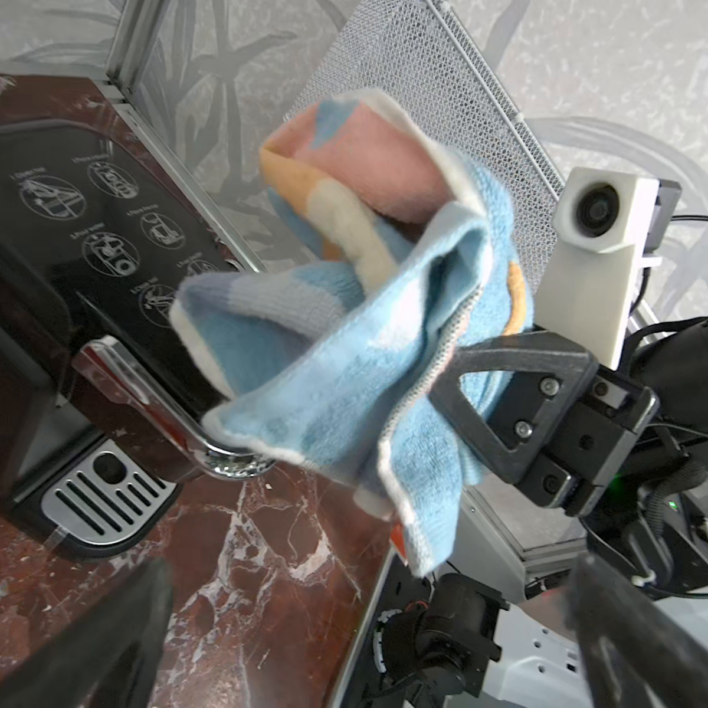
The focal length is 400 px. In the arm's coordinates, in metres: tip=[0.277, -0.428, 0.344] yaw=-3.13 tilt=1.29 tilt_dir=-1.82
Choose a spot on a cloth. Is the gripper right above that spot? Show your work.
Cloth: pixel (322, 345)
Going straight down, the gripper lands at: (60, 673)
Gap right in the picture ~ -0.030 m (measured in the arm's xy plane; from this camera angle, the point appears right of the landing spot)
Gap up in the picture ~ 0.040 m
Picture right, in the arm's axes = (cos(yaw), sin(yaw)) = (cos(-3.13), sin(-3.13)) = (-1.000, -0.012)
Picture up, in the arm's axes = (-sin(yaw), cos(yaw)) = (0.012, -1.000)
Move = gap right * picture right + gap up * picture up = -0.030 * (-1.000, -0.012) + 0.040 * (0.012, -1.000) = (0.030, -0.040) m
Goal = tip + move = (0.277, -0.428) + (0.030, -0.040) = (0.307, -0.468) m
Distance to move = sqrt(0.030**2 + (-0.040)**2) = 0.050 m
Lined up (within 0.02 m)? 0.050 >= 0.02, so no
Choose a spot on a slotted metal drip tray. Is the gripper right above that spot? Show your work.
Slotted metal drip tray: pixel (106, 497)
Going straight down, the gripper lands at: (60, 673)
Gap right in the picture ~ -0.019 m (measured in the arm's xy plane; from this camera angle, the point appears right of the landing spot)
Gap up in the picture ~ 0.106 m
Picture right, in the arm's axes = (cos(yaw), sin(yaw)) = (cos(-3.13), sin(-3.13)) = (-1.000, -0.012)
Picture up, in the arm's axes = (-sin(yaw), cos(yaw)) = (0.012, -1.000)
Move = gap right * picture right + gap up * picture up = -0.019 * (-1.000, -0.012) + 0.106 * (0.012, -1.000) = (0.020, -0.106) m
Goal = tip + move = (0.277, -0.428) + (0.020, -0.106) = (0.297, -0.534) m
Distance to move = sqrt(0.020**2 + (-0.106)**2) = 0.108 m
Lined up (within 0.02 m)? 0.108 >= 0.02, so no
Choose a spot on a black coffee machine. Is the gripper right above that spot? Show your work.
Black coffee machine: pixel (59, 396)
Going straight down, the gripper lands at: (60, 673)
Gap right in the picture ~ -0.077 m
Gap up in the picture ~ 0.092 m
Picture right, in the arm's axes = (cos(yaw), sin(yaw)) = (cos(-3.13), sin(-3.13)) = (-1.000, -0.012)
Picture up, in the arm's axes = (-sin(yaw), cos(yaw)) = (0.012, -1.000)
Move = gap right * picture right + gap up * picture up = -0.077 * (-1.000, -0.012) + 0.092 * (0.012, -1.000) = (0.078, -0.091) m
Goal = tip + move = (0.277, -0.428) + (0.078, -0.091) = (0.355, -0.519) m
Distance to move = sqrt(0.078**2 + (-0.091)**2) = 0.120 m
Lined up (within 0.02 m)? 0.120 >= 0.02, so no
